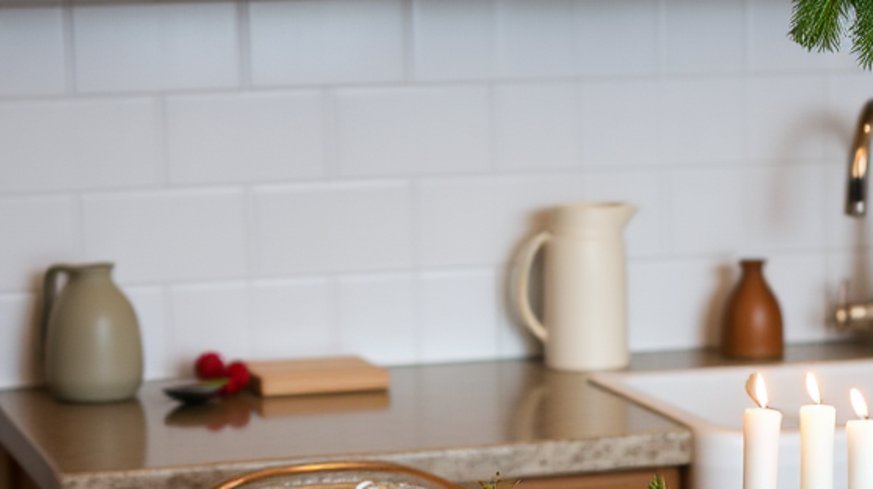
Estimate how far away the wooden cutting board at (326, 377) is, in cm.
351.0
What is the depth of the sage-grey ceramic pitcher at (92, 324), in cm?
339.5
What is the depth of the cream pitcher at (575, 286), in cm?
364.1
